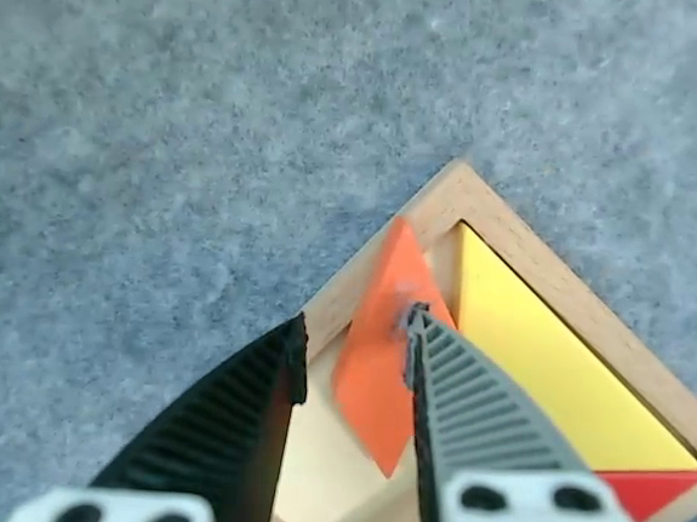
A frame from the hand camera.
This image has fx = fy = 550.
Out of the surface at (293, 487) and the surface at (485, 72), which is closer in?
The surface at (485, 72)
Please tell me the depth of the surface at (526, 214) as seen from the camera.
5.5 inches
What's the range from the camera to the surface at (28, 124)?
5.3 inches
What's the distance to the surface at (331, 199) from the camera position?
5.5 inches
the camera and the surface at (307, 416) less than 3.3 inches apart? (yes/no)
No
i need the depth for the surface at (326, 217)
5.5 inches
